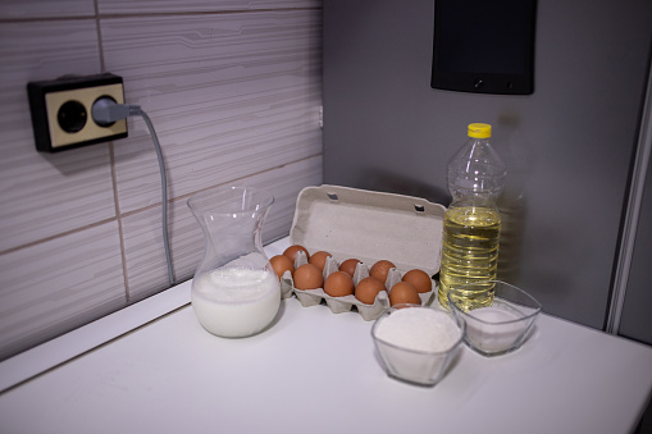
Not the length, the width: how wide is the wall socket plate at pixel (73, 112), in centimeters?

11.9 cm

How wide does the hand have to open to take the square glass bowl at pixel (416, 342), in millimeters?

108 mm

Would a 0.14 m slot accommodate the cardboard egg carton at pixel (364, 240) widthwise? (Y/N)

N

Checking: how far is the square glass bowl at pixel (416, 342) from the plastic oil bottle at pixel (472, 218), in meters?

0.245 m

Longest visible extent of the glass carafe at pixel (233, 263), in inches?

8.1 in

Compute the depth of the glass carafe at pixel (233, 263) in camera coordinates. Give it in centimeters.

126.0 cm

